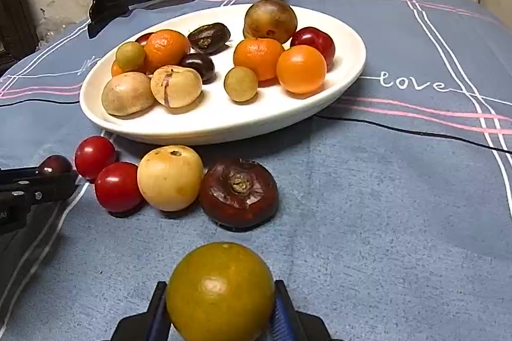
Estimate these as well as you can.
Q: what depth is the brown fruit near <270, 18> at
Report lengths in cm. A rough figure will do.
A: 22cm
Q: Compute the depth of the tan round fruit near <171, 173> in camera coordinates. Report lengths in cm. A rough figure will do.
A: 16cm
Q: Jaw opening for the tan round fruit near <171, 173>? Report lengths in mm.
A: 35mm
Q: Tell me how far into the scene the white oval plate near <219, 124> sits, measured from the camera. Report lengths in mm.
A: 173mm
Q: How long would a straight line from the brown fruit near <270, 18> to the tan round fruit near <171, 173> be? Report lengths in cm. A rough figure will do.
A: 16cm
